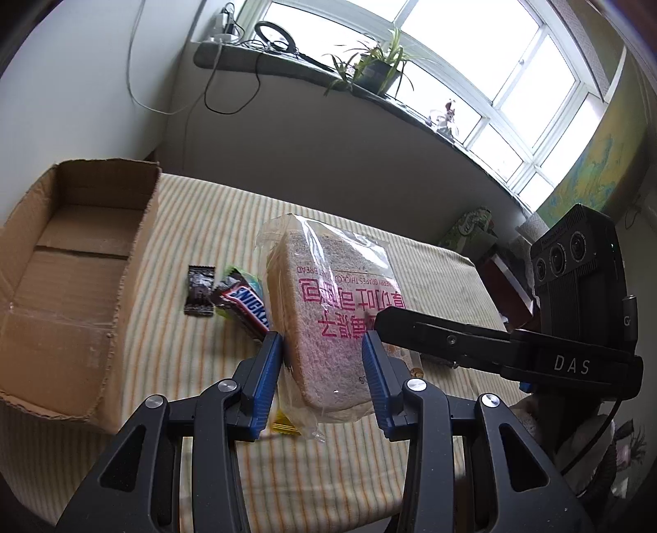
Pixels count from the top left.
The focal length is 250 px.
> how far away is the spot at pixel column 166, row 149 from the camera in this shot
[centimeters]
57.9
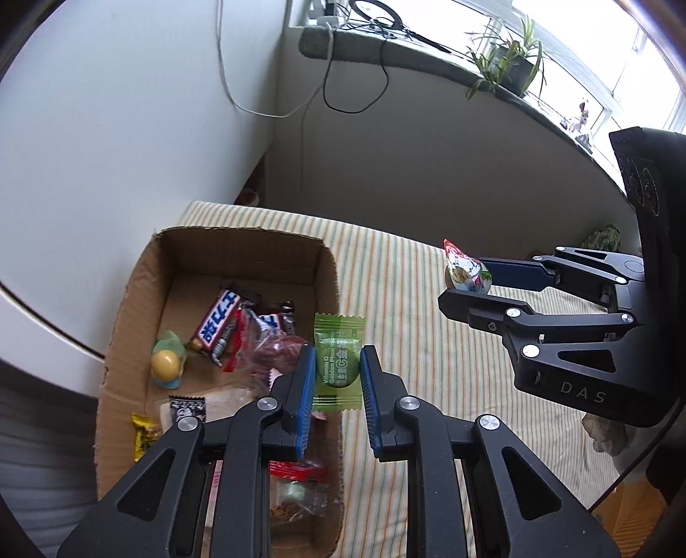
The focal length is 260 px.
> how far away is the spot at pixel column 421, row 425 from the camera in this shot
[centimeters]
6.6
